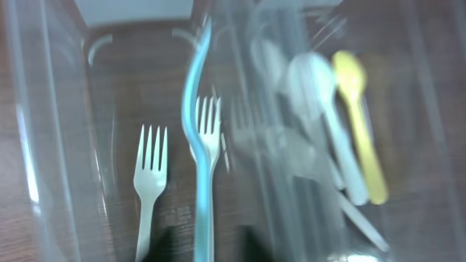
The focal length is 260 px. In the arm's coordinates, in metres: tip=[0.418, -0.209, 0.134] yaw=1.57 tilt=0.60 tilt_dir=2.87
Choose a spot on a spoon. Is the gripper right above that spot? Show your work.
Spoon: at (350, 72)
Spot straight below the gripper: (181, 201)
Offset right in the picture ~ 0.167 m
Offset up in the picture ~ 0.127 m
Picture right, in the arm's axes = (cos(yaw), sin(yaw)) = (cos(1.57), sin(1.57)) = (0.001, 1.000)
Picture up, in the arm's axes = (-sin(yaw), cos(yaw)) = (-1.000, 0.001)
Move = offset right * picture right + offset up * picture up = 0.167 * (0.001, 1.000) + 0.127 * (-1.000, 0.001) = (-0.127, 0.167) m
Target = tip + move = (0.418, -0.209) + (-0.127, 0.167) = (0.291, -0.042) m
Distance to move = sqrt((-0.127)**2 + 0.167**2) = 0.210 m
Lined up (within 0.02 m)? 0.210 >= 0.02, so no
